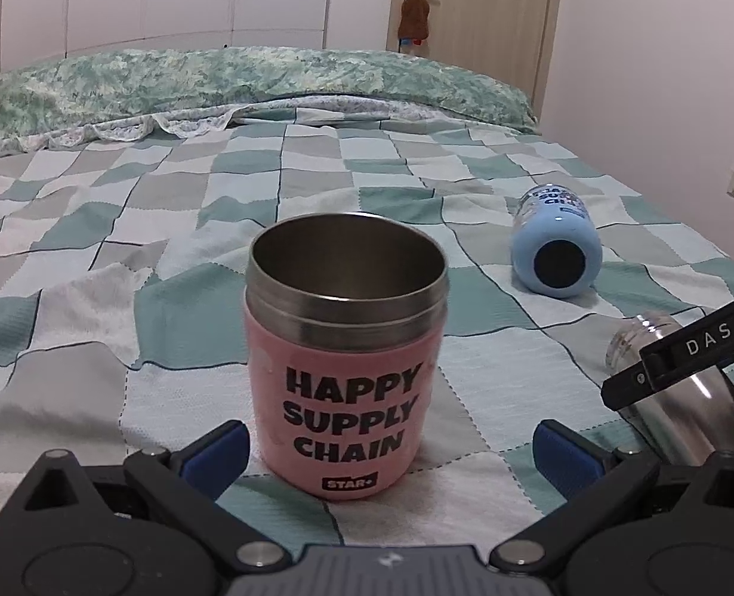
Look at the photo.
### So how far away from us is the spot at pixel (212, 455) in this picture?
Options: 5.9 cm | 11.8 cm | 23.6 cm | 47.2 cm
11.8 cm

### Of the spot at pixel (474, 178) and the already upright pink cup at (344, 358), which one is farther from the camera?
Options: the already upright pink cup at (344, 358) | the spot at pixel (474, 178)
the spot at pixel (474, 178)

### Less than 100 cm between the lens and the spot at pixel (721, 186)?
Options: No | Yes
No

